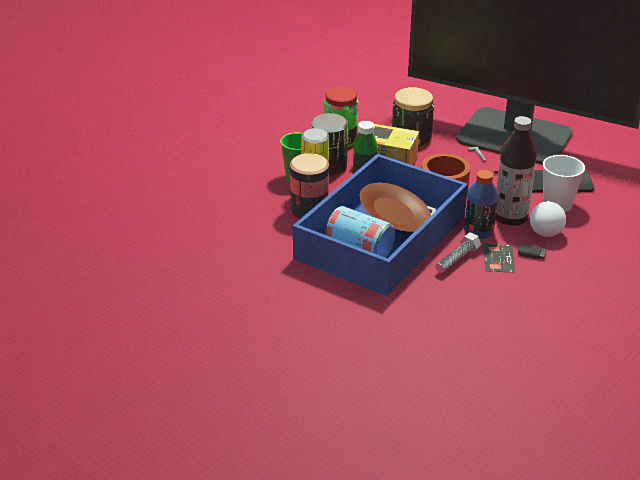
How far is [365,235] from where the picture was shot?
2.031 metres

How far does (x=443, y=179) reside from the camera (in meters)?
2.171

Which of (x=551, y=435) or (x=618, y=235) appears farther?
(x=618, y=235)

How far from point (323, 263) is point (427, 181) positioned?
0.299m

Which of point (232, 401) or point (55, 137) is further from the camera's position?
point (55, 137)

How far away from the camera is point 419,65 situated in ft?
8.066

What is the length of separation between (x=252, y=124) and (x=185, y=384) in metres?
0.839

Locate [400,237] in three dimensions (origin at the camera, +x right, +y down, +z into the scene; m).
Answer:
(0.152, -0.005, 2.132)

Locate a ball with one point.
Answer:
(548,219)

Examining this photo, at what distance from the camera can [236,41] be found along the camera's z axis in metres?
2.824

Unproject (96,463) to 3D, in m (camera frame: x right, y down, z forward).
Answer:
(-0.328, 0.328, 1.662)

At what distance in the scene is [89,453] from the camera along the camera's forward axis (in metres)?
1.678

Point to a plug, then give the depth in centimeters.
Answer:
(531, 251), 208.4 centimeters

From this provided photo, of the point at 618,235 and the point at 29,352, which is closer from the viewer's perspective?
the point at 29,352

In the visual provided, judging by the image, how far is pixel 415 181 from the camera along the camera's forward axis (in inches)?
87.10

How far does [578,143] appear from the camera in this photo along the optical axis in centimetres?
242.8

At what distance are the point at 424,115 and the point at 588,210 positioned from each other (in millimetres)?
397

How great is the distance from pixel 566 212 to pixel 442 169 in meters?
0.266

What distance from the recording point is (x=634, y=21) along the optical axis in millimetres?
2189
